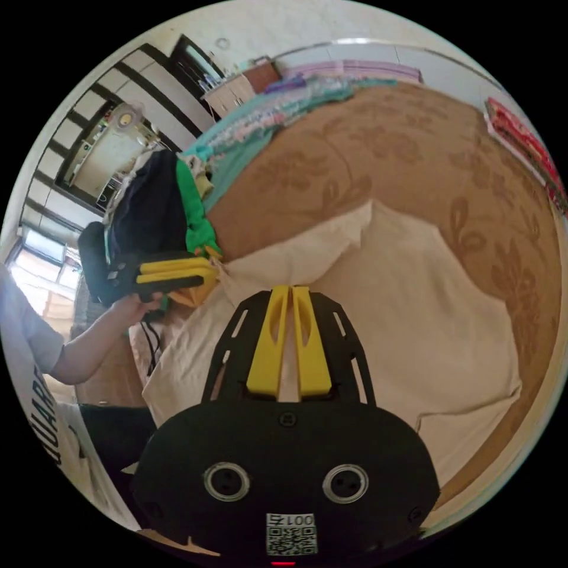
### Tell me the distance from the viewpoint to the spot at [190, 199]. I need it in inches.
19.1 inches from the camera.

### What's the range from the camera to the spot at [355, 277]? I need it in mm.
The camera is 258 millimeters from the spot at [355, 277].

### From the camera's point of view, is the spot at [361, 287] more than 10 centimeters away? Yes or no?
yes

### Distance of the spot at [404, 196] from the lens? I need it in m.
Roughly 0.251 meters from the viewpoint.

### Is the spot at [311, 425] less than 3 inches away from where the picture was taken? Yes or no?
yes

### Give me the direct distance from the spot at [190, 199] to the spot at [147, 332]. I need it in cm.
About 48.1 centimeters.

